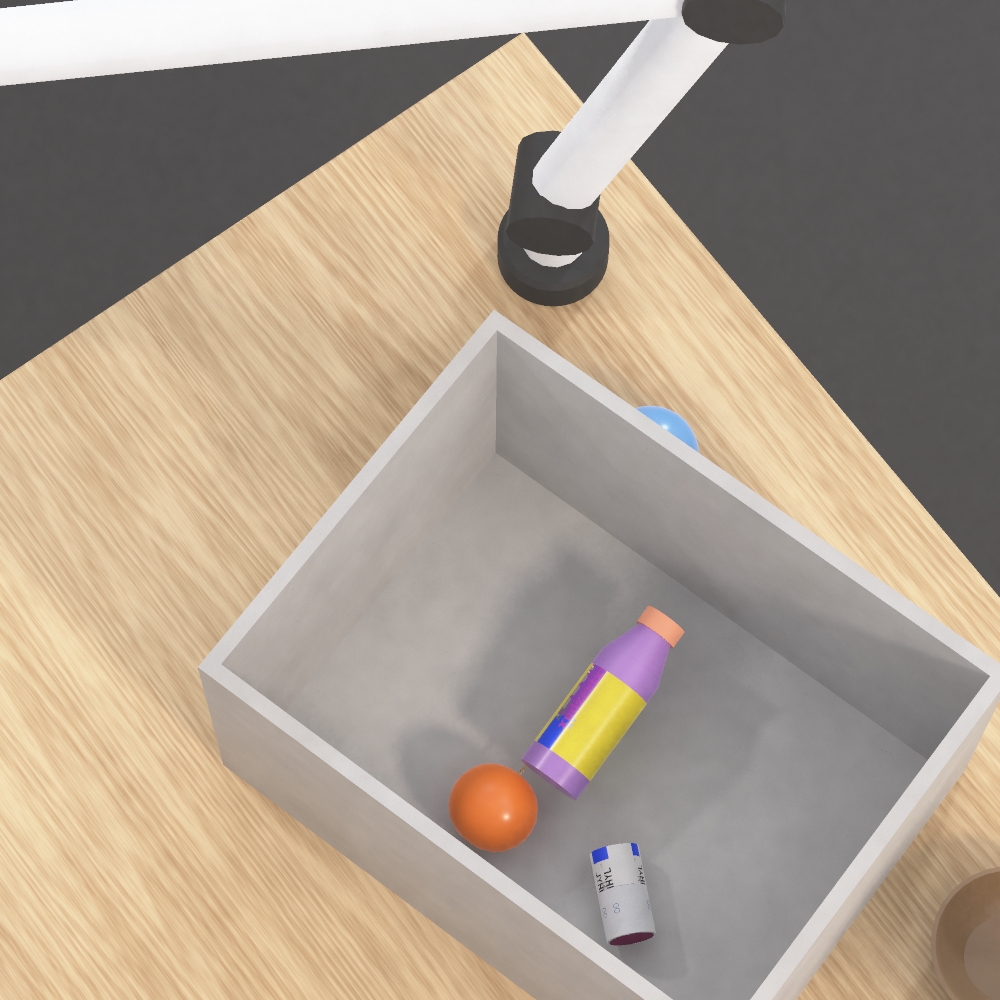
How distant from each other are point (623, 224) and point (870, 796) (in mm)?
452

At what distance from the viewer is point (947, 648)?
6.826 ft

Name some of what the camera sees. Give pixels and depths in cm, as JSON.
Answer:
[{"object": "battery", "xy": [622, 894], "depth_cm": 221.0}]

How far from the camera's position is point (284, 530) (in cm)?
233.4

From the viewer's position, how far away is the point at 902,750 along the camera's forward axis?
2279 millimetres

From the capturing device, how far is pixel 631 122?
2142 millimetres

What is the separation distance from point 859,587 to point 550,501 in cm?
31.3

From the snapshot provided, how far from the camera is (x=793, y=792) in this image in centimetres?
226.9

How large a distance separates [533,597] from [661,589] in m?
0.088

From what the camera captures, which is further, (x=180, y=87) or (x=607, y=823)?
(x=180, y=87)

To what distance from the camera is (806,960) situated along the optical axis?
205.7cm

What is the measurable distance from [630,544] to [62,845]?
0.436 meters

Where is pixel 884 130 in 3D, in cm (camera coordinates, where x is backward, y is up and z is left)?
(-348.0, 38.1, -39.6)

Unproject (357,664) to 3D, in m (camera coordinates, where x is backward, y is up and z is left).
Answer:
(-2.298, -0.112, 0.097)

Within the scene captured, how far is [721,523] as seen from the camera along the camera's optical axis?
2166 mm

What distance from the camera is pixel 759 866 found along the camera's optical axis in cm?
225.1

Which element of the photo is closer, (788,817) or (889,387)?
(788,817)
